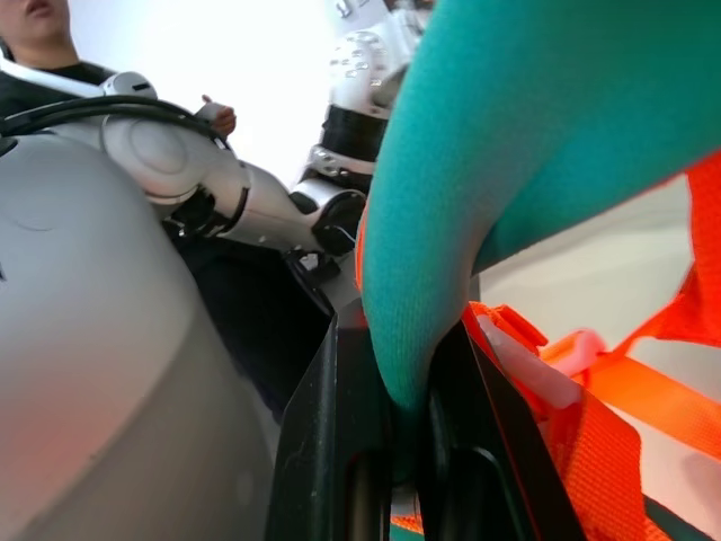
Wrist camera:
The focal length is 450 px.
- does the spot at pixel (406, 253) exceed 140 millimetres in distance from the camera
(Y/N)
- N
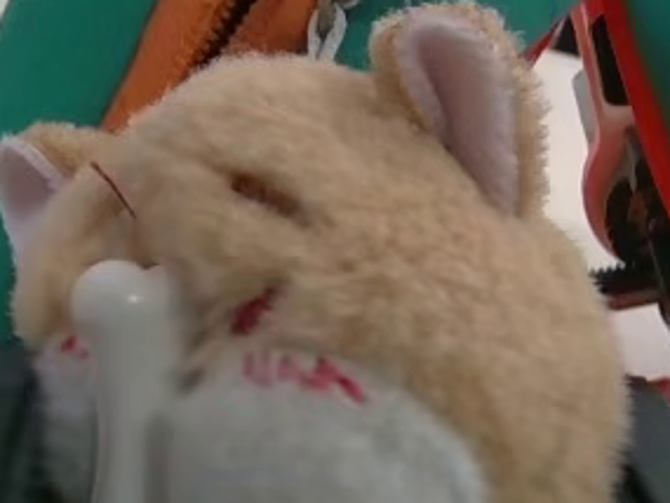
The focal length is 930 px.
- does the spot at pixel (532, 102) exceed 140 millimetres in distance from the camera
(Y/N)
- N
